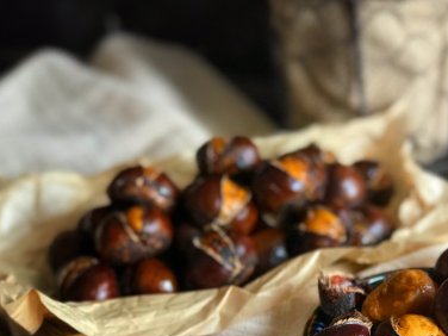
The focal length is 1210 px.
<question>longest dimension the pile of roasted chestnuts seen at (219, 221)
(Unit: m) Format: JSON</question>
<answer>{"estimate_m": 0.171}</answer>
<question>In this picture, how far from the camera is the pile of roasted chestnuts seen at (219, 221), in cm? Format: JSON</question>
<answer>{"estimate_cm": 58.4}</answer>
